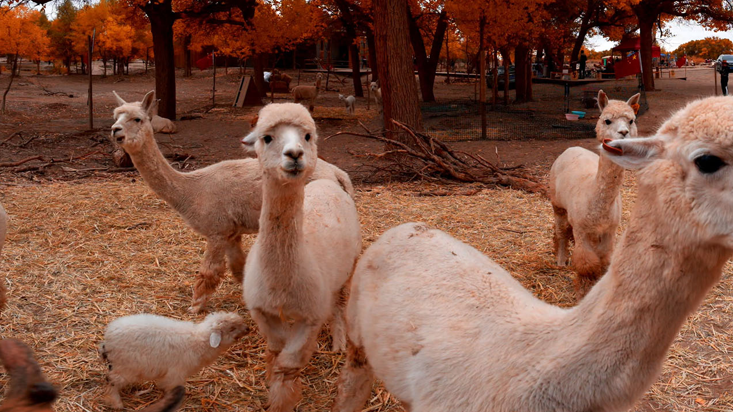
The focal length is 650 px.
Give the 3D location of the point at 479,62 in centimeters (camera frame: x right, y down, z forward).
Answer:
(267, -339, 1505)

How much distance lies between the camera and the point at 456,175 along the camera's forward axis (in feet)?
33.3

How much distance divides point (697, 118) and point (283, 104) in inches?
101

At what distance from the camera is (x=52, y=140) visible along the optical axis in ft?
50.1

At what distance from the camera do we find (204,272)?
5545mm

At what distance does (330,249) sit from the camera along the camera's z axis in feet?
14.4

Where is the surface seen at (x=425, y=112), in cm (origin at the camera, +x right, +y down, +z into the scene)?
(182, -284, 1972)

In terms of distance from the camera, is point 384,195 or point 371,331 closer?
point 371,331

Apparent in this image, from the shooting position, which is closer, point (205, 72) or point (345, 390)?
point (345, 390)

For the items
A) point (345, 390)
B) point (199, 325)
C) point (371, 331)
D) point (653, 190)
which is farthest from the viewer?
point (199, 325)

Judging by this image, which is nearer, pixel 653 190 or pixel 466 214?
pixel 653 190

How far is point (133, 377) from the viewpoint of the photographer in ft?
13.5

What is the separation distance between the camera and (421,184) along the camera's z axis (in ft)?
33.1

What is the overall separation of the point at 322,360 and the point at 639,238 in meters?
3.03

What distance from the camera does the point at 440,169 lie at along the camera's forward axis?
10432 mm

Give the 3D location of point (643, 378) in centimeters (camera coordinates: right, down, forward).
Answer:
(91, 57, 209)

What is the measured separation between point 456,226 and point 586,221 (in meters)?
2.36

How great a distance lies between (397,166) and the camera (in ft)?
35.8

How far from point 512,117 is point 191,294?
1404 cm

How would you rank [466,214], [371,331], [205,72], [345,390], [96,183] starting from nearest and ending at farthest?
1. [371,331]
2. [345,390]
3. [466,214]
4. [96,183]
5. [205,72]

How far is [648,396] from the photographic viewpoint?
4024 millimetres

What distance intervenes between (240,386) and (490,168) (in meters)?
6.83

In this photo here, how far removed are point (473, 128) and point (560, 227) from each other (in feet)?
34.3
